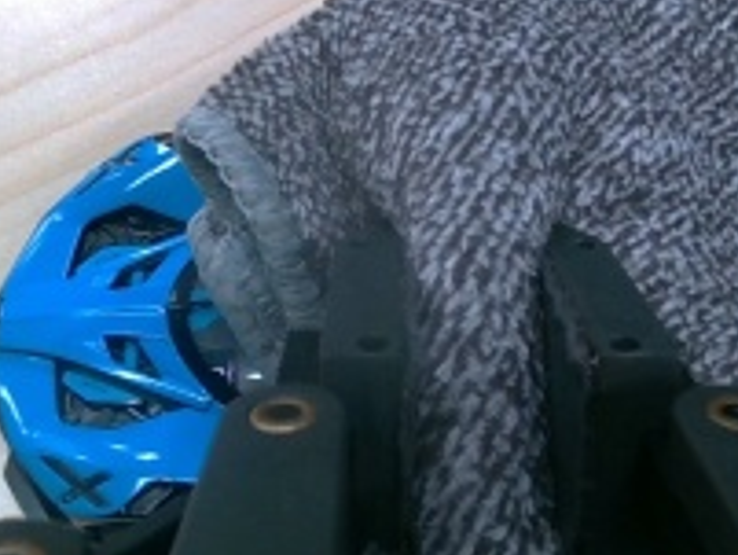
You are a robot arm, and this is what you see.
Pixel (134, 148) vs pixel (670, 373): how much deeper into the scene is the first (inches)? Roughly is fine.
Approx. 3 inches.
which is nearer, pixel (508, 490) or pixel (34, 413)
Pixel (508, 490).
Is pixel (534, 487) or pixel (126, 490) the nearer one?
Pixel (534, 487).
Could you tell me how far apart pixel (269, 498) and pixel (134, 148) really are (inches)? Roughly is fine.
Approx. 4 inches.
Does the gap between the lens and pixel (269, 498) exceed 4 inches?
No.
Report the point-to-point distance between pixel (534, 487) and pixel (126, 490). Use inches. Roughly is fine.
Approx. 3 inches.
